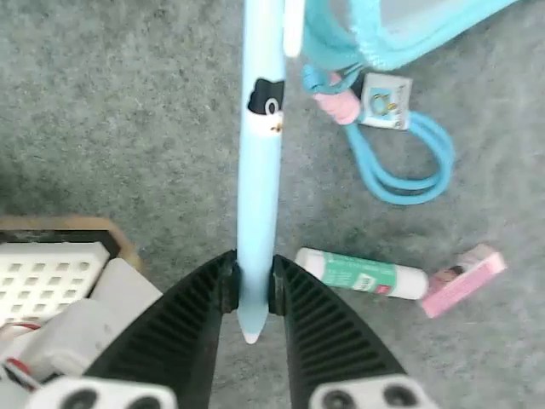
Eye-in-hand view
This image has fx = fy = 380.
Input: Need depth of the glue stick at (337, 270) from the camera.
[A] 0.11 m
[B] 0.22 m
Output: B
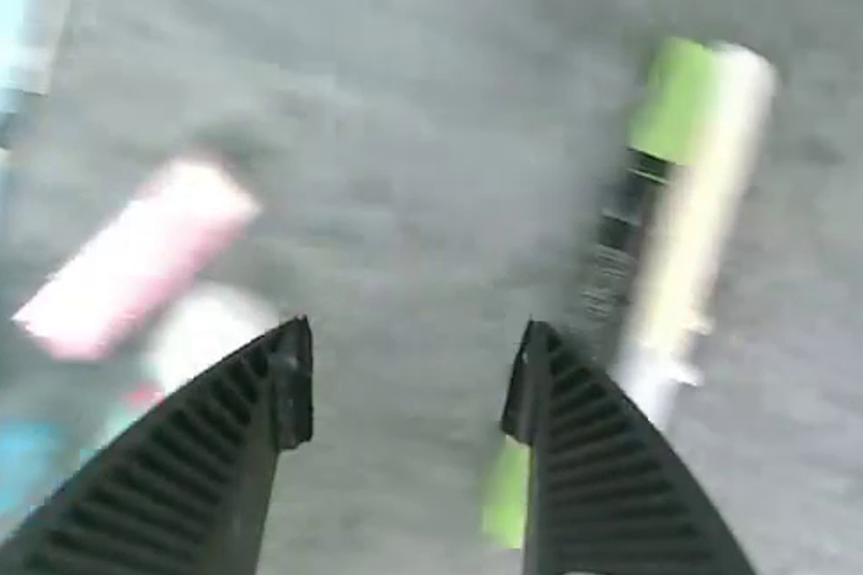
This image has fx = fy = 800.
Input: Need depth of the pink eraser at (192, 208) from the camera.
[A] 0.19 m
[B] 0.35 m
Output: A
